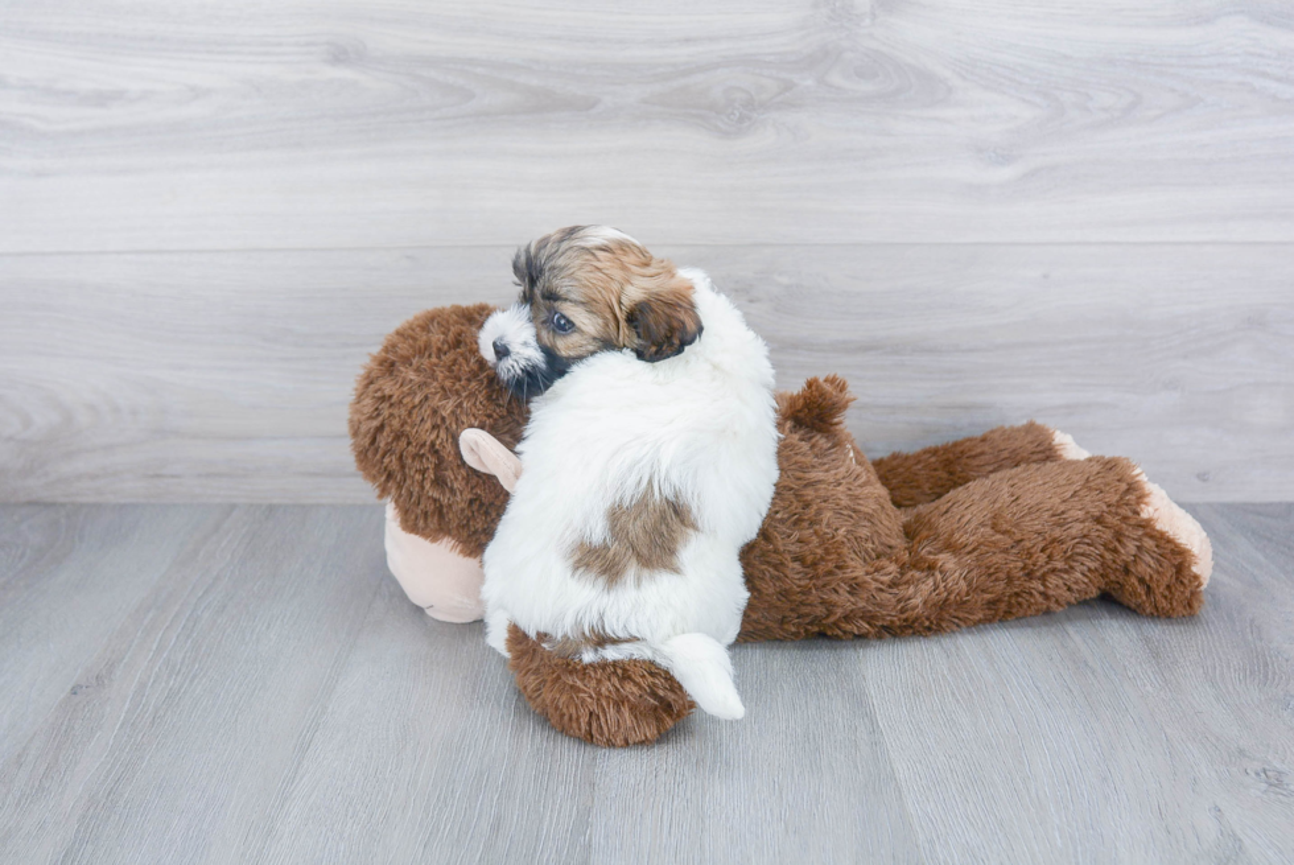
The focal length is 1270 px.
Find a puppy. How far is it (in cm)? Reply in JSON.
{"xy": [630, 460], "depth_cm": 65.9}
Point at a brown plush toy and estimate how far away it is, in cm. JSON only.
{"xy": [806, 543], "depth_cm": 75.3}
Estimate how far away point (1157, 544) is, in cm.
77.9
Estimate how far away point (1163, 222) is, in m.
0.854
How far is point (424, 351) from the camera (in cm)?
73.5
